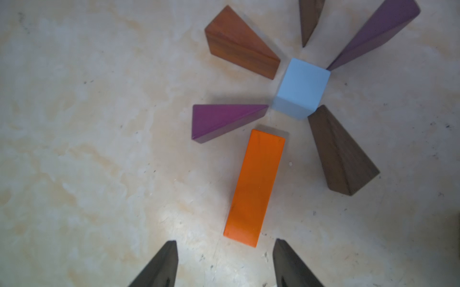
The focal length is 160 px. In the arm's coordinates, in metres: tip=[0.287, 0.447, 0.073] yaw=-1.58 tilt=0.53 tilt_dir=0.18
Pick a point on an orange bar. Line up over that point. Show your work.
Orange bar: pixel (262, 157)
Where the gripper would land: (233, 220)
Gap right in the image ≈ 0.025 m
Gap up in the image ≈ 0.049 m
Image right, in the arm's axes = (cos(yaw), sin(yaw)) = (cos(-1.58), sin(-1.58)) = (-0.009, -1.000)
Image up, in the arm's axes = (-sin(yaw), cos(yaw)) = (1.000, -0.009)
Move = gap right × image right + gap up × image up = 0.025 × (-0.009, -1.000) + 0.049 × (1.000, -0.009) = (0.049, -0.025) m
Goal = tip + move = (0.287, 0.447) + (0.049, -0.025) = (0.336, 0.422) m
Length of the move = √(0.049² + (-0.025)²) = 0.055 m
Lined up already (within 0.02 m)? 0.055 ≥ 0.02, so no
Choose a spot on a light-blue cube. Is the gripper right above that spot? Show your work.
Light-blue cube: pixel (302, 87)
Where the gripper would land: (233, 220)
Gap right in the image ≈ 0.053 m
Gap up in the image ≈ 0.097 m
Image right, in the arm's axes = (cos(yaw), sin(yaw)) = (cos(-1.58), sin(-1.58)) = (-0.009, -1.000)
Image up, in the arm's axes = (-sin(yaw), cos(yaw)) = (1.000, -0.009)
Move = gap right × image right + gap up × image up = 0.053 × (-0.009, -1.000) + 0.097 × (1.000, -0.009) = (0.097, -0.054) m
Goal = tip + move = (0.287, 0.447) + (0.097, -0.054) = (0.384, 0.393) m
Length of the move = √(0.097² + (-0.054)²) = 0.111 m
Lined up (within 0.02 m)? 0.111 ≥ 0.02, so no
